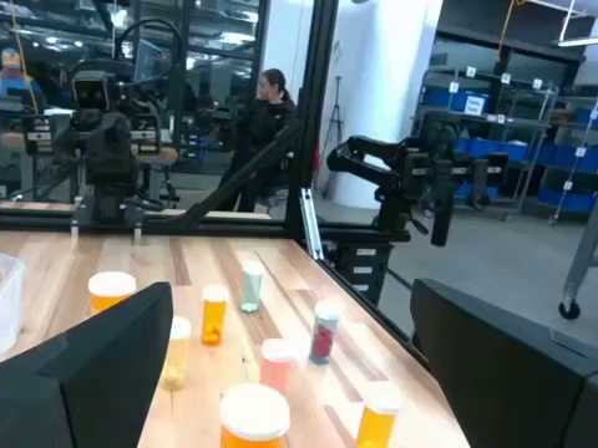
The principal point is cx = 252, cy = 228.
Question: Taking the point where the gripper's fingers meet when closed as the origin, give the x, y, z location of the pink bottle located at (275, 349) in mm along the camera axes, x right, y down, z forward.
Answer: (9, 82, 229)

